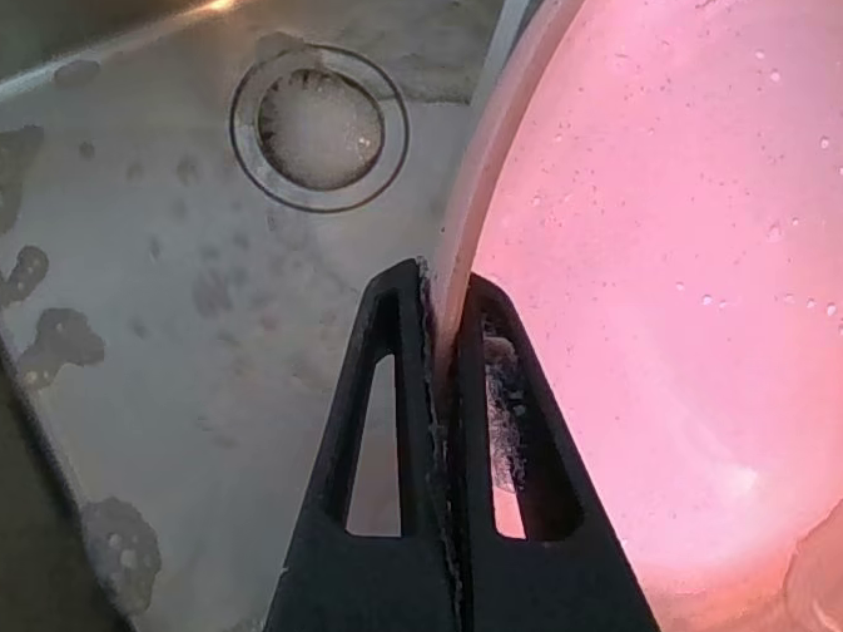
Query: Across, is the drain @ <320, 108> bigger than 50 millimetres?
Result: yes
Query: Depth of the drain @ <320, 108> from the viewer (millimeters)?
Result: 543
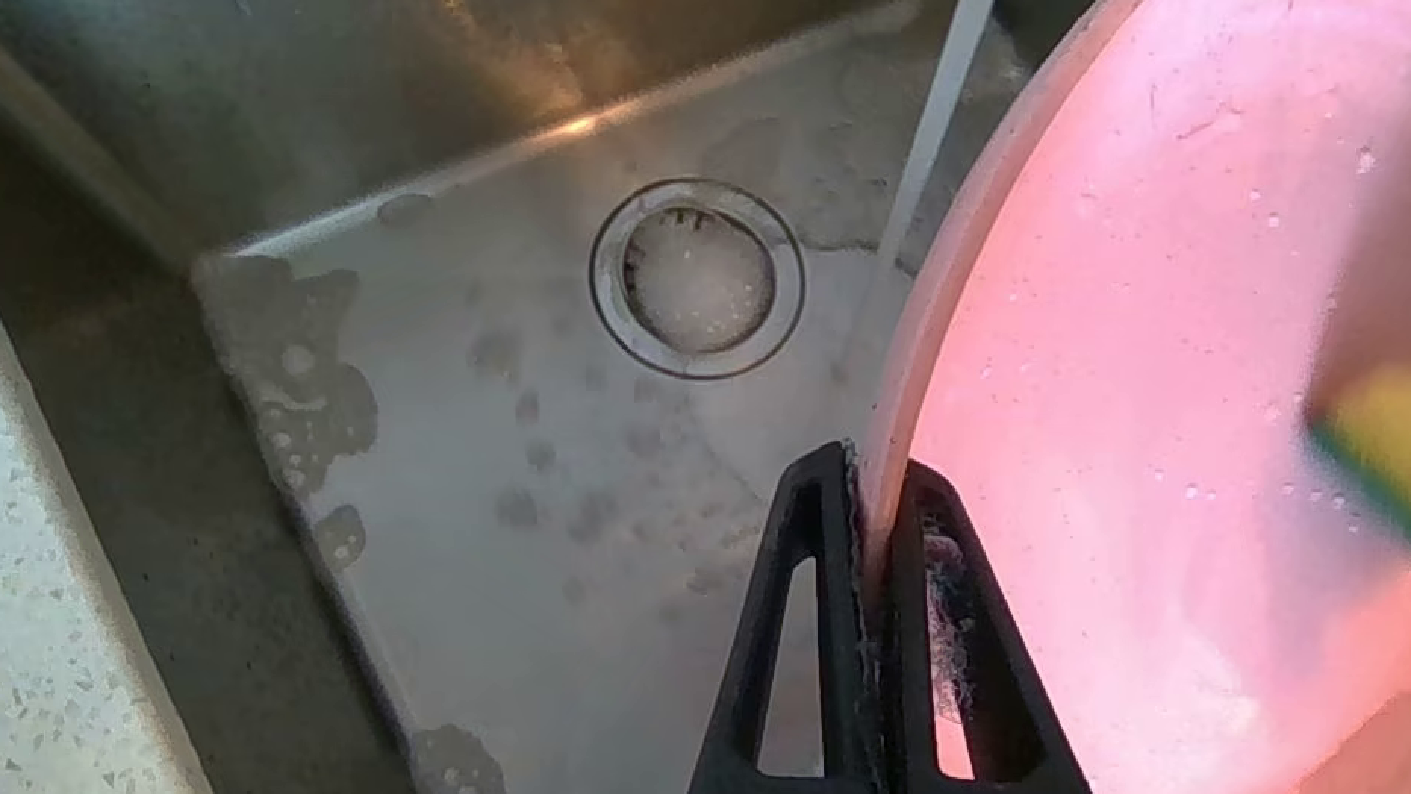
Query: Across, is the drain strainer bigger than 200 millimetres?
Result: no
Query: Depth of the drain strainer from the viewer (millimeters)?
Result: 543
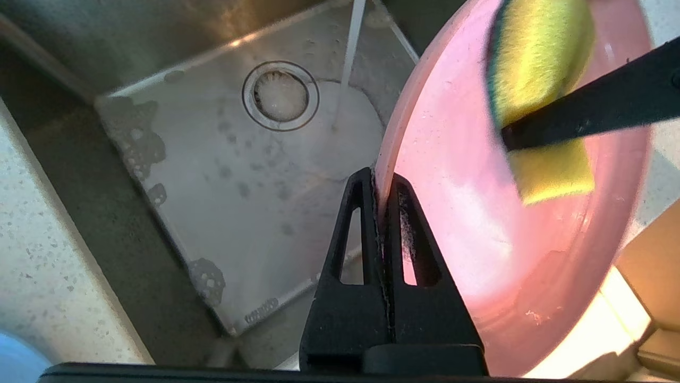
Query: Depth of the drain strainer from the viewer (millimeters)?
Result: 536
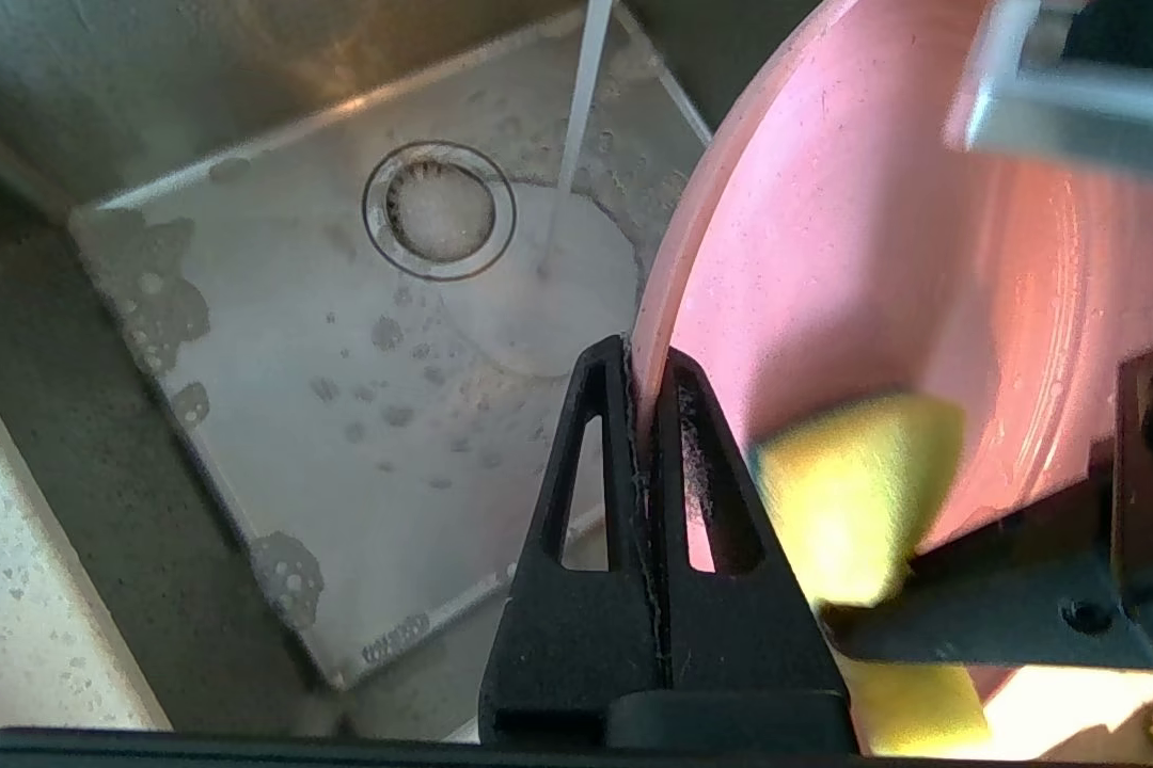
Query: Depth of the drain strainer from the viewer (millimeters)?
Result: 543
